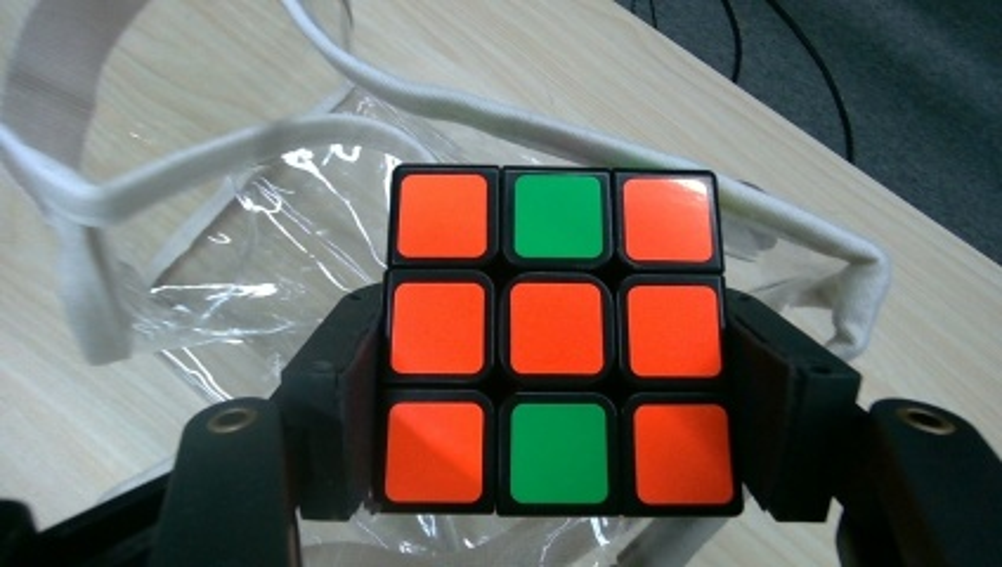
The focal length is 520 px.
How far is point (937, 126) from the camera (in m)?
1.161
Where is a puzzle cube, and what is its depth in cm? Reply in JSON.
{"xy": [556, 343], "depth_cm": 8.1}
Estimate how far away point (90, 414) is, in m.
0.249
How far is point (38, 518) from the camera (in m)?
0.235
